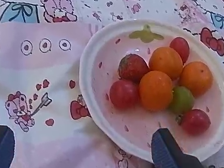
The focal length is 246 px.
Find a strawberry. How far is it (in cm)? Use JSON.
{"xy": [132, 67], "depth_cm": 26.9}
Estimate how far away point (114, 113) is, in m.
0.259
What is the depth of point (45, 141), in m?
0.219
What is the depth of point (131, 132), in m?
0.248
